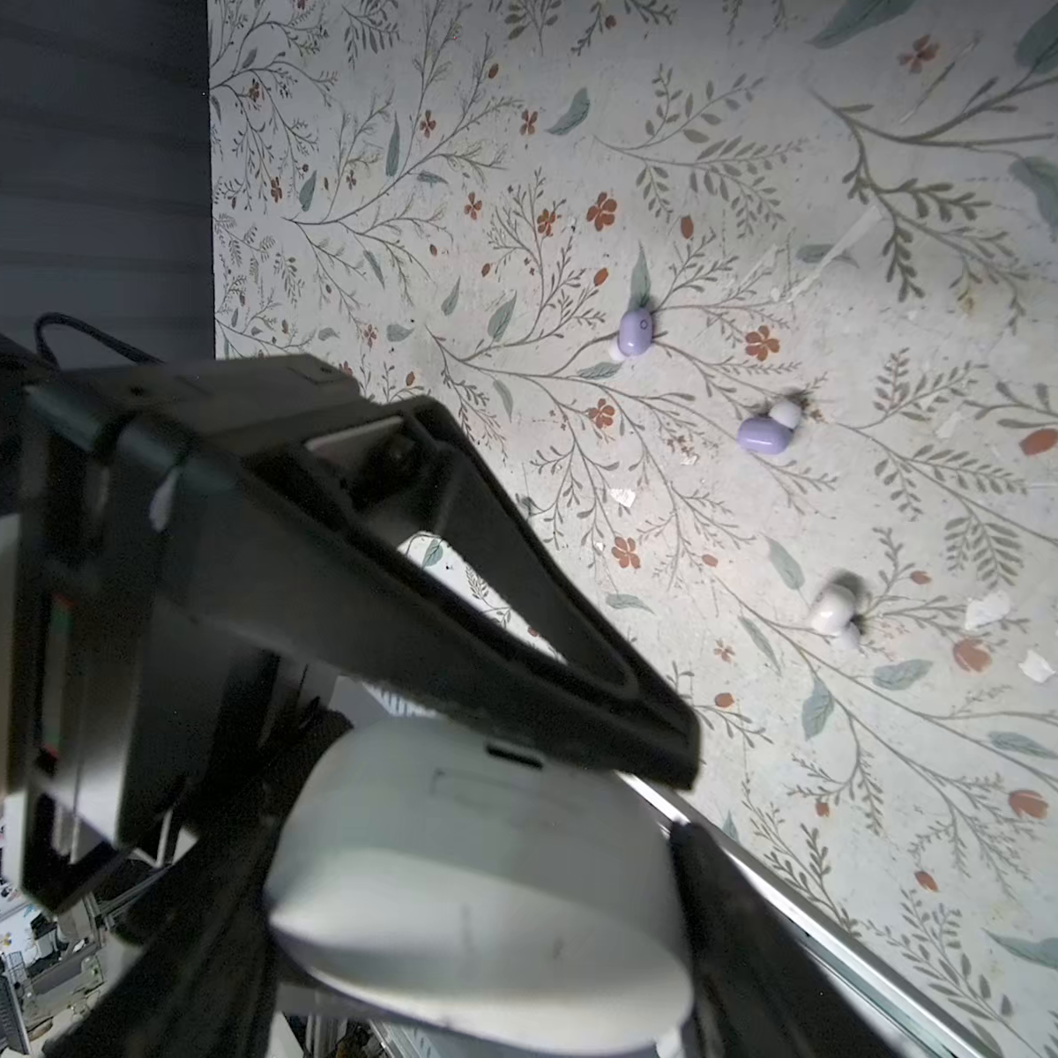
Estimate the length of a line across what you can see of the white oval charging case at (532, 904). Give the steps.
Actual size ≈ 5.3 cm
Edges: (285, 825), (689, 954)
Apparent size = √((689 - 285)² + (954 - 825)²) = 424 px
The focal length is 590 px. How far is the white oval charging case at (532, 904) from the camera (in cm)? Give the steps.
Depth = focal length × actual size / apparent size = 590 × 5.3 / 424 = 7.4 cm
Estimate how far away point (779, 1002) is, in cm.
6.2
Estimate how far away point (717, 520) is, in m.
0.29
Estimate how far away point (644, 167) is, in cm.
28.4
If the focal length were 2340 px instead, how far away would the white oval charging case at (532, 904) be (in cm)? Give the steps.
Depth = focal length × actual size / apparent size = 2340 × 5.3 / 424 = 29.2 cm
